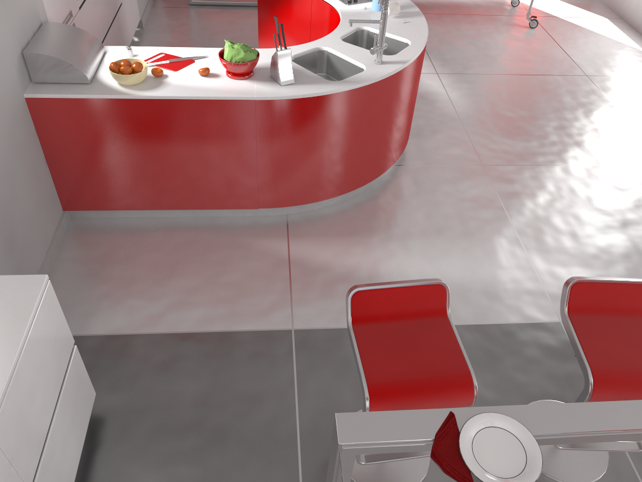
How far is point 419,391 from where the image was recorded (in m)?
1.90

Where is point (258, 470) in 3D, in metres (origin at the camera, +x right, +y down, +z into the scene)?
(-0.27, 0.99, 2.40)

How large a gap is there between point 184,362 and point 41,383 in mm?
915

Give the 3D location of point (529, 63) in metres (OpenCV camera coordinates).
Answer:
(2.09, -1.78, 5.58)

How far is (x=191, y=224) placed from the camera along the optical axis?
3.54m

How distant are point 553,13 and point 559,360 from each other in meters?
5.23

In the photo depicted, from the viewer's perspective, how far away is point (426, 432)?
1.49 meters

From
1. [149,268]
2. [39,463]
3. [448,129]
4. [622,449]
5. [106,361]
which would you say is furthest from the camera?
[448,129]

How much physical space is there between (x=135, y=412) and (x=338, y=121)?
1912mm

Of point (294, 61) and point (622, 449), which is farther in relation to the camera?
point (294, 61)

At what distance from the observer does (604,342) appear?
2.08m

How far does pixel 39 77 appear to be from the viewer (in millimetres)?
2968

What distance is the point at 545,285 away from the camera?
10.9 feet

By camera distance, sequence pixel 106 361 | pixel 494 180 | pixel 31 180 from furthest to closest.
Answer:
pixel 494 180 → pixel 31 180 → pixel 106 361

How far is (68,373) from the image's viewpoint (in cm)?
218

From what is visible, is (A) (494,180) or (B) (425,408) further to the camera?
(A) (494,180)

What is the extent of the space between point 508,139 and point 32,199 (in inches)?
137

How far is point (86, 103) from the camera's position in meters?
2.96

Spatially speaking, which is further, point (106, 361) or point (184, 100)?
point (184, 100)

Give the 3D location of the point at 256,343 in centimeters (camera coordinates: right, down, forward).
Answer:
(-33, 53, 289)

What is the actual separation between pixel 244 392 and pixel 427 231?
163 centimetres

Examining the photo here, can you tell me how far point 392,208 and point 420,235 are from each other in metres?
0.31

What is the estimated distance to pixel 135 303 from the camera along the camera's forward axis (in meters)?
3.05
